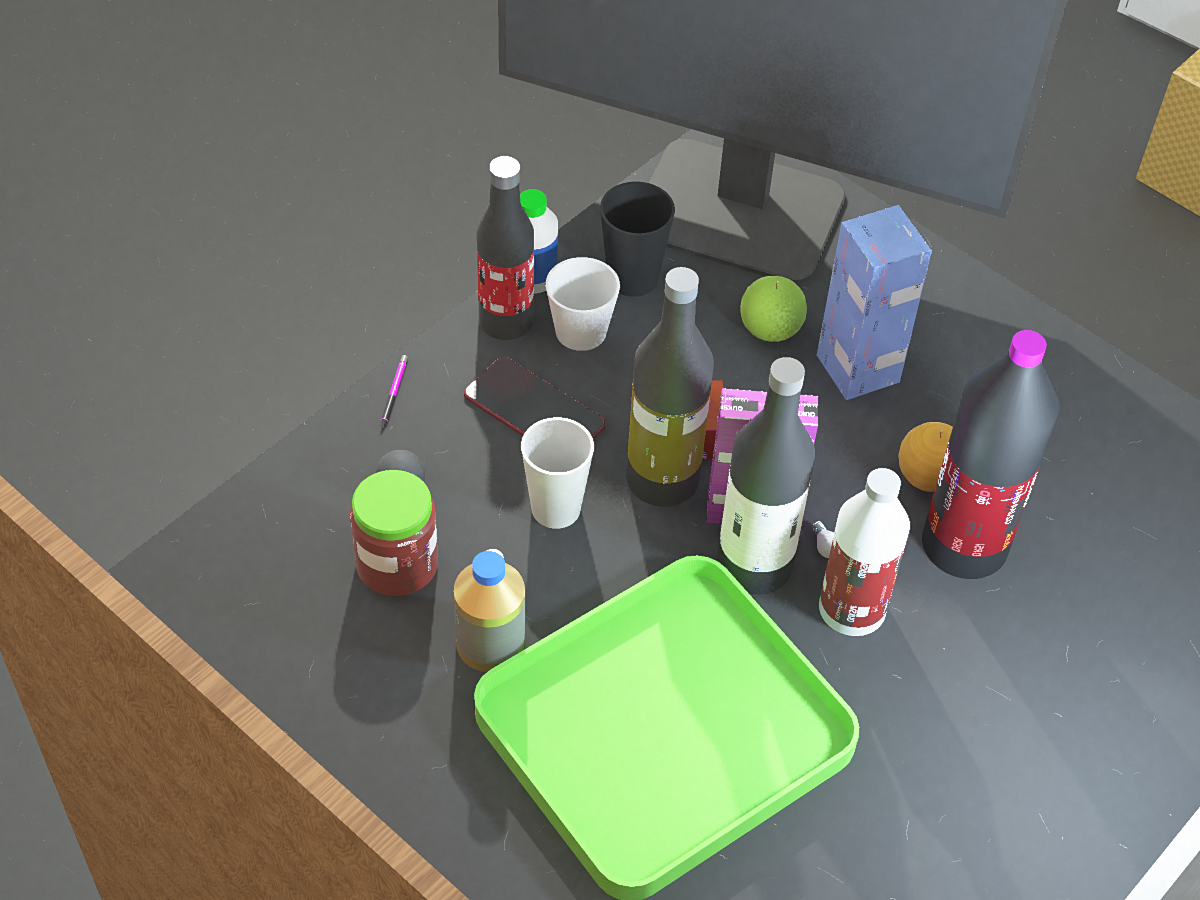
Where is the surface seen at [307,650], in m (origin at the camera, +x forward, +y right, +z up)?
(1.859, -0.281, -0.192)

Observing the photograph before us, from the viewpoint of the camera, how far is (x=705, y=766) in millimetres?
1794

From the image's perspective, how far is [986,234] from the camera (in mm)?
3253

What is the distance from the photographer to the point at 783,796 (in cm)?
175.1

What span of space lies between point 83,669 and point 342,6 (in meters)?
2.135

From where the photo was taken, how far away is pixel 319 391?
3001 mm

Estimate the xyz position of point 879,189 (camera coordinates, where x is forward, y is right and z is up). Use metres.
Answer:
(3.310, 0.477, 0.445)

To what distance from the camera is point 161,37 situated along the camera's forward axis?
3.485m

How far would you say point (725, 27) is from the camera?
202.9cm

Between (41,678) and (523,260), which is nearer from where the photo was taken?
(41,678)

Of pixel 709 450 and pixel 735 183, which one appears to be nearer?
pixel 709 450

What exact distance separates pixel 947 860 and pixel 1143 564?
40.2cm

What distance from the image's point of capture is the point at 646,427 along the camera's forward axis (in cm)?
188.5

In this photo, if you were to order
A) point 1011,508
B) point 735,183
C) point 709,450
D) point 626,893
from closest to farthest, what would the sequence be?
1. point 626,893
2. point 1011,508
3. point 709,450
4. point 735,183

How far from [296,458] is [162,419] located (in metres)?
1.025

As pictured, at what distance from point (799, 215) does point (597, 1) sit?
1.142 ft

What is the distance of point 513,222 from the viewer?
1979 millimetres
